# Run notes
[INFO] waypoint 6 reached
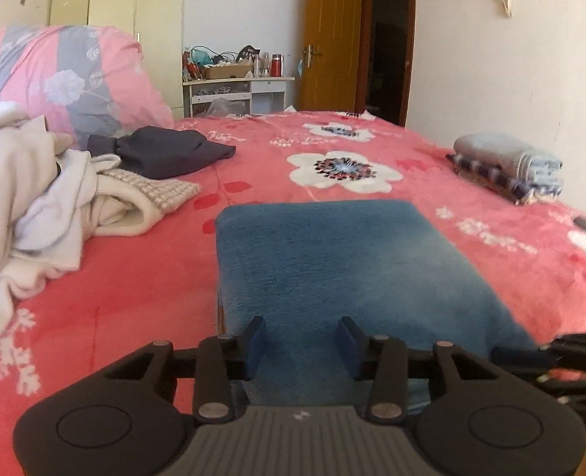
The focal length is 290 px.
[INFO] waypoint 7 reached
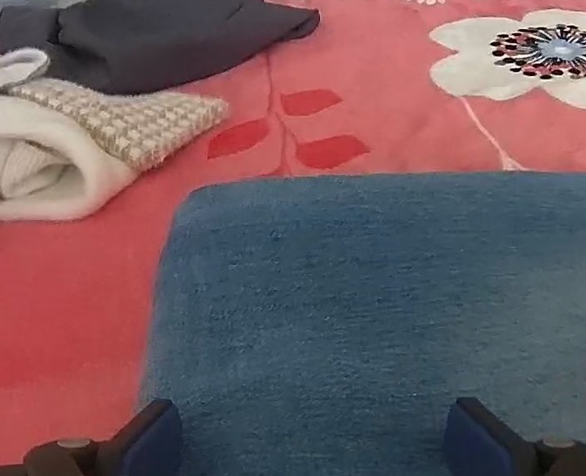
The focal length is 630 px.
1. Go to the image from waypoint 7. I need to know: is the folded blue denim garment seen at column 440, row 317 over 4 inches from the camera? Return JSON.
{"estimate": true}
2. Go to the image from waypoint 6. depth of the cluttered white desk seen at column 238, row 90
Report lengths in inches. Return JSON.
{"estimate_in": 79.7}
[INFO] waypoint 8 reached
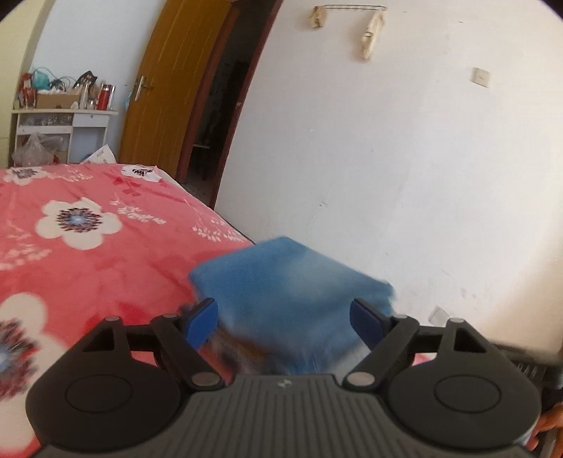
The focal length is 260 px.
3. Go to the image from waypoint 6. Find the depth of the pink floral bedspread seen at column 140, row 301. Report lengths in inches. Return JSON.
{"estimate_in": 9.9}
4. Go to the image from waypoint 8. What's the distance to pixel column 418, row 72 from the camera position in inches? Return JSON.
{"estimate_in": 36.2}
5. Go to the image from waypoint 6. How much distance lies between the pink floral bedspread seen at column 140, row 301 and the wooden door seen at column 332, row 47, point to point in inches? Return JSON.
{"estimate_in": 103.2}
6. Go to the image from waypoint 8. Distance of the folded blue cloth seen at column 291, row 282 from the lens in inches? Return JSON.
{"estimate_in": 10.8}
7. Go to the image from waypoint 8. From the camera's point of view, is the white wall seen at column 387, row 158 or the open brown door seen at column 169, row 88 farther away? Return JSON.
{"estimate": "open brown door"}
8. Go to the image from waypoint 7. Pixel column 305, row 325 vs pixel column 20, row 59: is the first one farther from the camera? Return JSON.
{"estimate": false}
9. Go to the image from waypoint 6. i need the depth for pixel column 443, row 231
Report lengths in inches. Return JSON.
{"estimate_in": 14.7}
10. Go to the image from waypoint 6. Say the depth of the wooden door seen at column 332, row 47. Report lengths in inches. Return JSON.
{"estimate_in": 85.1}
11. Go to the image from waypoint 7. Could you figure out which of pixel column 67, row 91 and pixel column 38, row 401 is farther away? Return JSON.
{"estimate": "pixel column 67, row 91"}
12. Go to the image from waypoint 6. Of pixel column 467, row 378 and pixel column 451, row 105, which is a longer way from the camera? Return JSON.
{"estimate": "pixel column 451, row 105"}
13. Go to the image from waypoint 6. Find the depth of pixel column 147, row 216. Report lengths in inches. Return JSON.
{"estimate_in": 14.1}
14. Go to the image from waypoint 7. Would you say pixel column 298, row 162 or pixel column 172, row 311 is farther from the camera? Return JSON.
{"estimate": "pixel column 298, row 162"}
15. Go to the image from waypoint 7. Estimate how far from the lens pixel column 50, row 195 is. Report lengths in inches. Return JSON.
{"estimate_in": 15.5}
